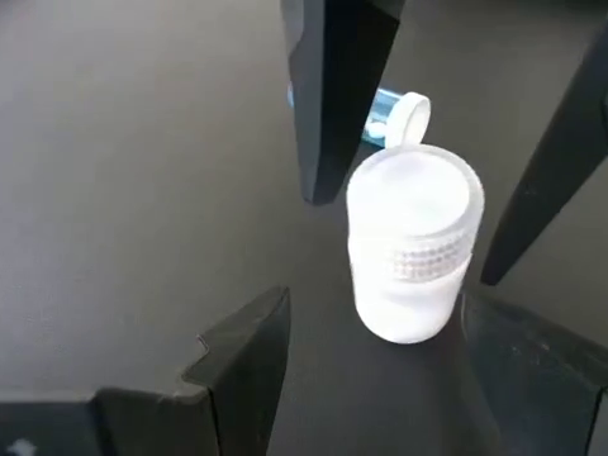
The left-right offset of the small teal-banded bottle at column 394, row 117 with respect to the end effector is 1 cm to the right.
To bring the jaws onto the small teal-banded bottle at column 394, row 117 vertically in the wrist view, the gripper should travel 4 cm up.
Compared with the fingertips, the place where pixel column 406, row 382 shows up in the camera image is lower.
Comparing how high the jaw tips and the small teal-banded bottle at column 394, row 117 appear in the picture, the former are lower.
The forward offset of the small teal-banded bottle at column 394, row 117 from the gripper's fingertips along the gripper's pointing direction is 8 cm.
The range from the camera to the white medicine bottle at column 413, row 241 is 9 cm.
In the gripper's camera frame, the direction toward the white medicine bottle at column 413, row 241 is up.
